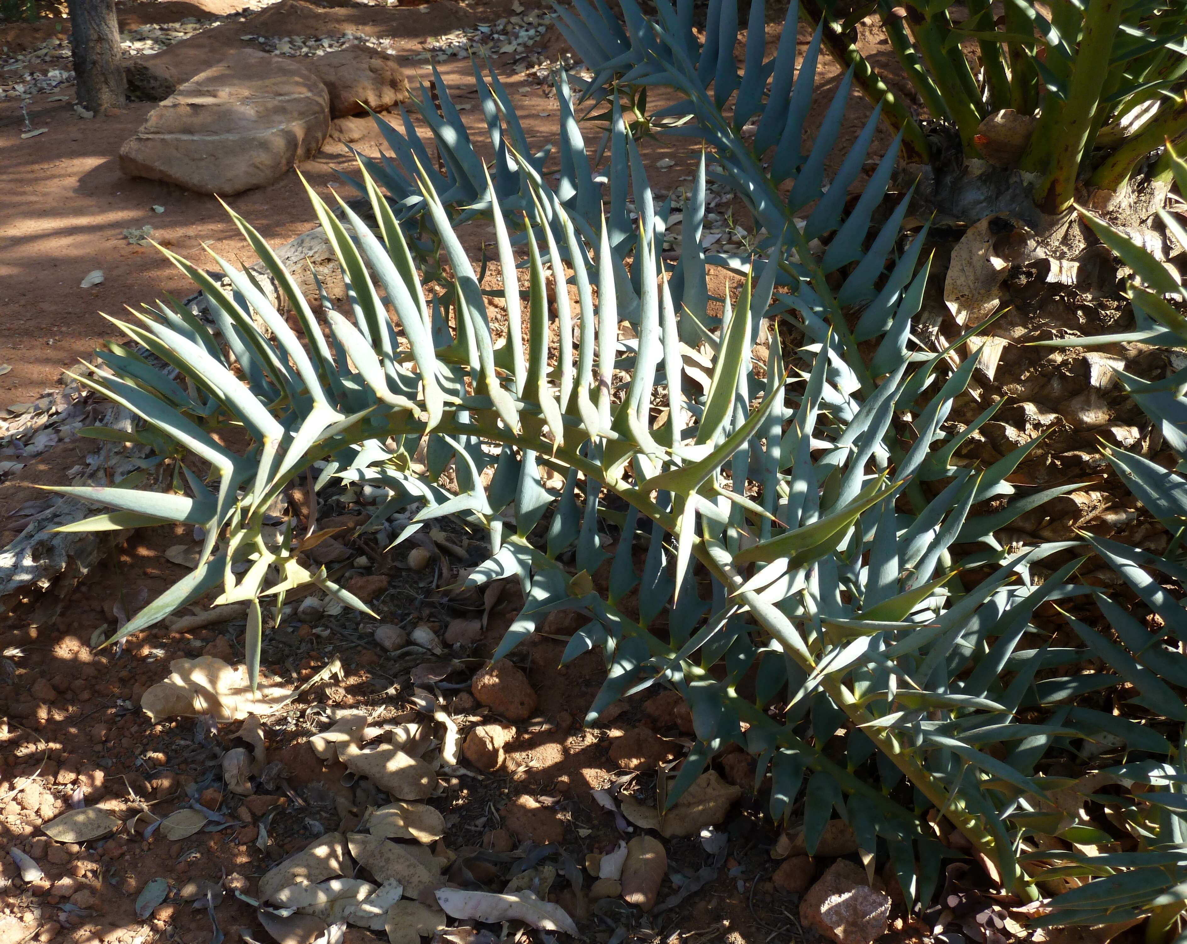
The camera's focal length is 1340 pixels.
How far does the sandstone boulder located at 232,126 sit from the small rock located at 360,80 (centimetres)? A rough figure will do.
48 cm.
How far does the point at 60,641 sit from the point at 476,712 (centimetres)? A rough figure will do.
54 cm.
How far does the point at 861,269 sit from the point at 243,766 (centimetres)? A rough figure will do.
92 cm.
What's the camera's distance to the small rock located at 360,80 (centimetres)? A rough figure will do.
337 cm.
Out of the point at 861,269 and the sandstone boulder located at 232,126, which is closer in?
The point at 861,269.
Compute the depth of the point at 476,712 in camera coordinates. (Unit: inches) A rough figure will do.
65 in.
